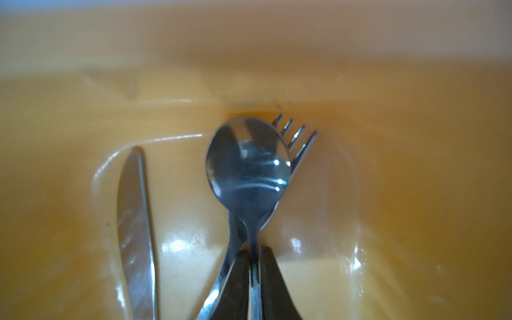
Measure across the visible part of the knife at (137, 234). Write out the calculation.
Physical size: about 1.8 cm
Opposite edges: (117, 236), (151, 233)
Size in the image = sqrt((151 - 117)^2 + (236 - 233)^2) = 34 px
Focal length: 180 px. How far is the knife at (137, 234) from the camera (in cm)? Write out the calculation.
Depth = focal length * physical size / size in the image = 180 * 1.8 / 34 = 9.5 cm
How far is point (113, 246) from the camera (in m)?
0.094
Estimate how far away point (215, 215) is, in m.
0.087
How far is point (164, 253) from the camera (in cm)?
9.4
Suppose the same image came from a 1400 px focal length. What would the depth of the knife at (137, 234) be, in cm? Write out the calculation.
Depth = focal length * physical size / size in the image = 1400 * 1.8 / 34 = 74.1 cm
